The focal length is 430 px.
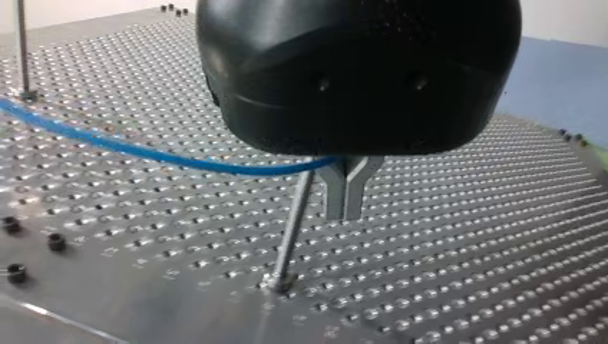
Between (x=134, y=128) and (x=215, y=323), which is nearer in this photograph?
(x=215, y=323)

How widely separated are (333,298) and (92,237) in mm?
156

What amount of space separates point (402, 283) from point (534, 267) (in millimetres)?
135

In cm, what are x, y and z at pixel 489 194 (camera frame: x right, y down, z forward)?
(19.8, 1.0, 47.8)

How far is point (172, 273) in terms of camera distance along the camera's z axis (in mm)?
264

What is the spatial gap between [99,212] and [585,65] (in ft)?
3.76

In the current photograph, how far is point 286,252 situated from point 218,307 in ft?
0.16

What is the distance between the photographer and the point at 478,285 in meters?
0.33

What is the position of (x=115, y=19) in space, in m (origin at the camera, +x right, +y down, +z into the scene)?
(-0.303, -0.261, 0.686)

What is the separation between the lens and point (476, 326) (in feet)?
0.95

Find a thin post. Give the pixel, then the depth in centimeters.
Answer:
[294,221], 25.3 centimeters

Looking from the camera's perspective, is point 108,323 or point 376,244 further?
point 376,244

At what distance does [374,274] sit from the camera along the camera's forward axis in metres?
0.32

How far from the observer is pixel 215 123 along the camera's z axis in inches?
17.91

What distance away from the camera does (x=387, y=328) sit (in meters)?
0.27

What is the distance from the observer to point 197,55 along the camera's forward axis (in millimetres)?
639

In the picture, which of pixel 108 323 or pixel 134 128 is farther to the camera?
pixel 134 128

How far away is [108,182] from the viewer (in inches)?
12.80

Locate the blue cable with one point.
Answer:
[144, 152]
